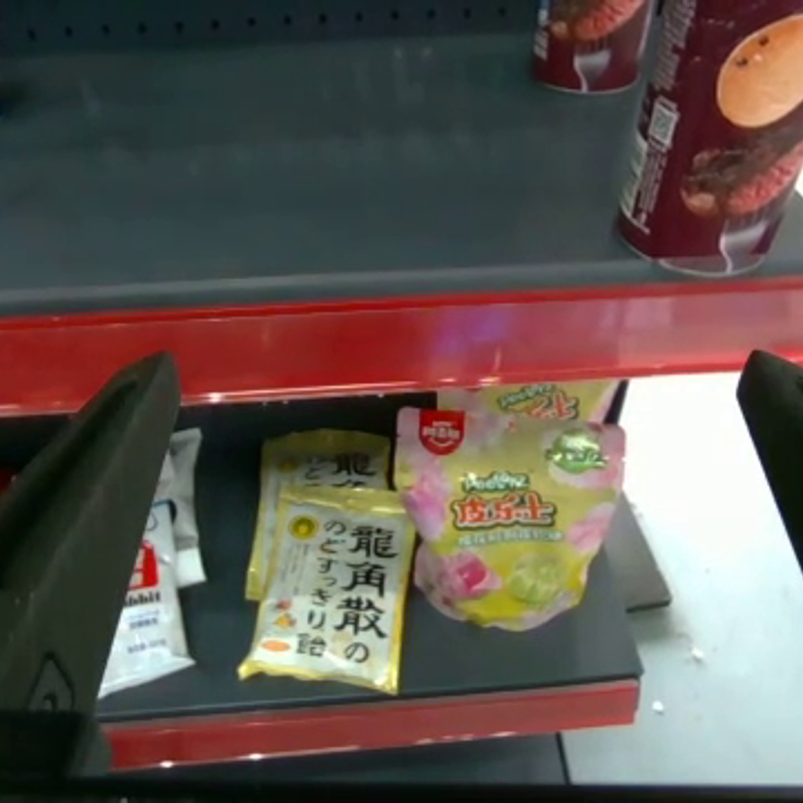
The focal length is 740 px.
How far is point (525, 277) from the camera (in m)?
0.31
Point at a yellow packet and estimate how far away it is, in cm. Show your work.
Location: (333, 587)
Edge pixels: (318, 678), (341, 490)
Apparent size = sqrt((341 - 318)**2 + (678 - 490)**2) = 189 px
Physical size ~ 18.2 cm
Distance = focal length * physical size / apparent size = 740 * 18.2 / 189 = 71.3 cm
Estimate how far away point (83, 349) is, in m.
0.30
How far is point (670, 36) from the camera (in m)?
0.26
